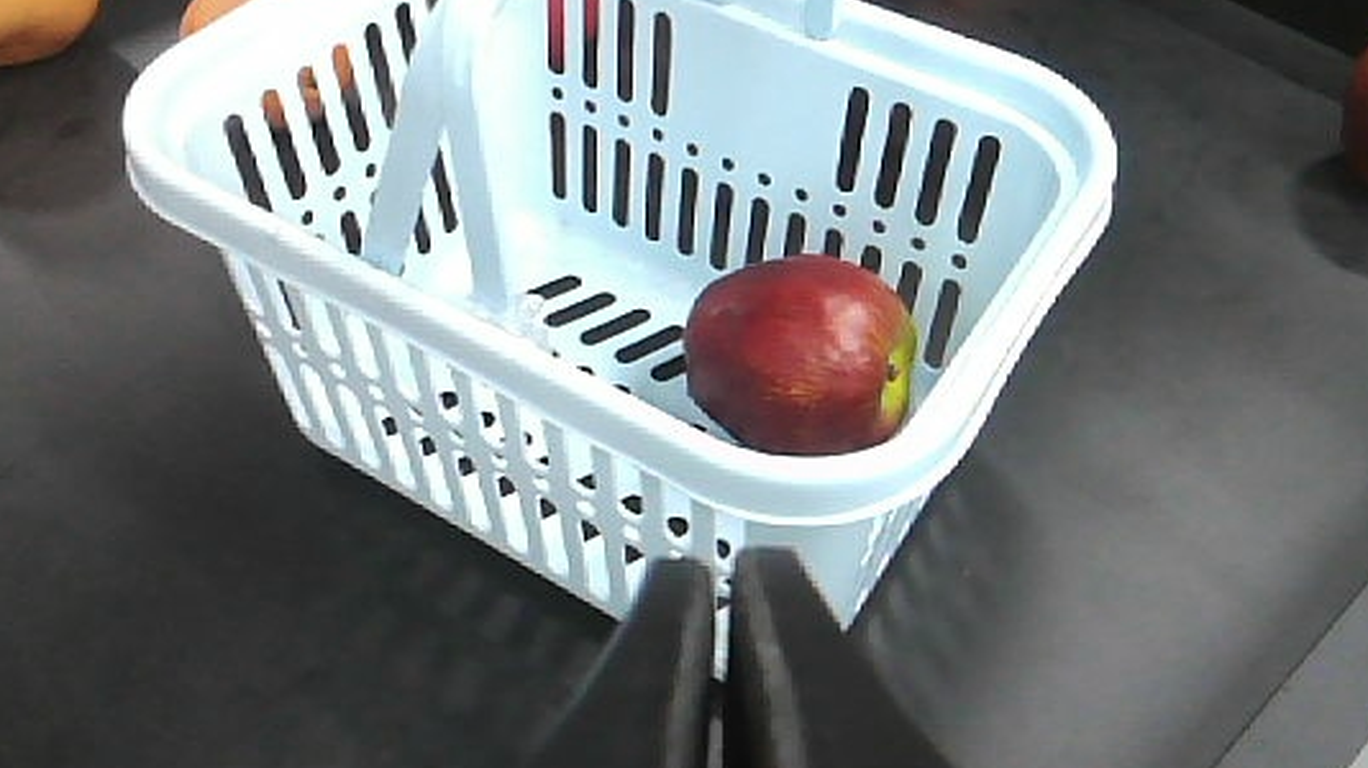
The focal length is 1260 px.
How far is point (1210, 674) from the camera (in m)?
0.429
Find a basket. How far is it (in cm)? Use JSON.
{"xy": [470, 190], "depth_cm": 29.7}
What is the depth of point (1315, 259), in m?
0.579
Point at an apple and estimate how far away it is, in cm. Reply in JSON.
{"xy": [798, 344], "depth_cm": 42.8}
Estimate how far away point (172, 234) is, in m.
0.560
